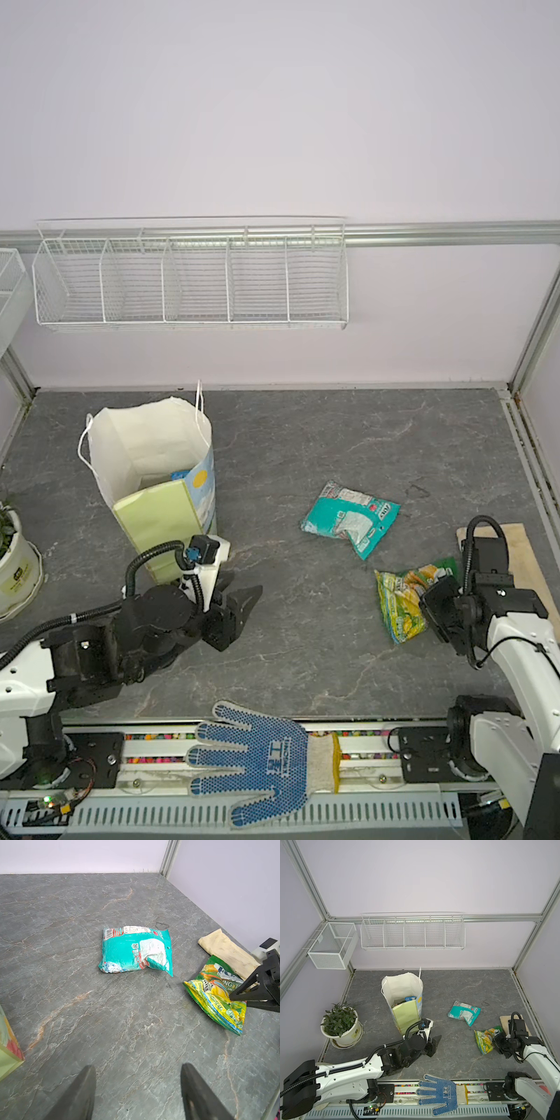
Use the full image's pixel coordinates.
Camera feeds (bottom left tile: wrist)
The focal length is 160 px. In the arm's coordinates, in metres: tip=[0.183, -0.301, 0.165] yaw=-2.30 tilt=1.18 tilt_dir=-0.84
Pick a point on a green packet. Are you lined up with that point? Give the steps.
Green packet: at (216, 994)
Going straight down, the gripper lands at: (103, 1104)
Error right in the picture ≈ 0.198 m
Error up in the picture ≈ 0.167 m
Picture right, in the arm's axes = (cos(yaw), sin(yaw)) = (cos(-2.30), sin(-2.30)) = (-0.666, -0.746)
Picture up, in the arm's axes = (-sin(yaw), cos(yaw)) = (0.746, -0.666)
Move = error right × picture right + error up × picture up = 0.198 × (-0.666, -0.746) + 0.167 × (0.746, -0.666) = (-0.007, -0.259) m
Target = tip + move = (0.183, -0.301) + (-0.007, -0.259) = (0.176, -0.560) m
Distance to move = √((-0.007)² + (-0.259)²) = 0.259 m
Lined up (within 0.02 m)? 0.259 ≥ 0.02, so no
